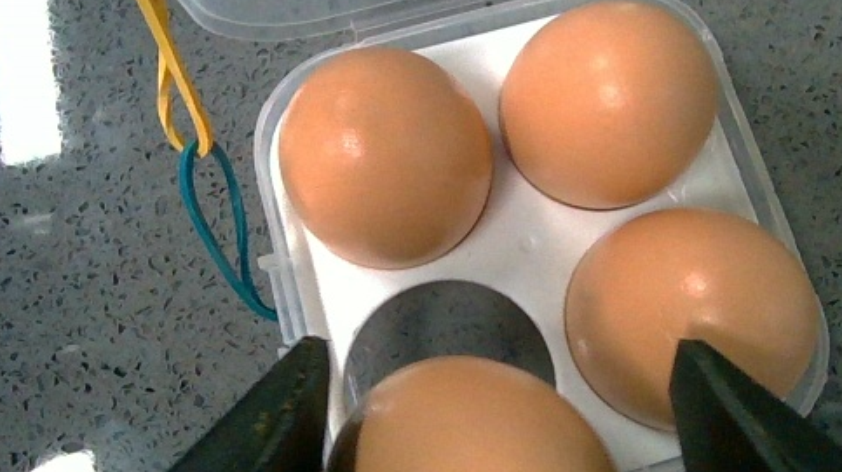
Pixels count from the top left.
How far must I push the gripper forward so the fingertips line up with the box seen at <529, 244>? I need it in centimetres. 4.4
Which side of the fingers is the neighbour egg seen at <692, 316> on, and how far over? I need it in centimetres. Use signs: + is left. -3.5
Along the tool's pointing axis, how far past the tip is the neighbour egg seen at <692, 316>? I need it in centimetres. 1.3
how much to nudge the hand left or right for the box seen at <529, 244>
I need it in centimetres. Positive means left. -1.2
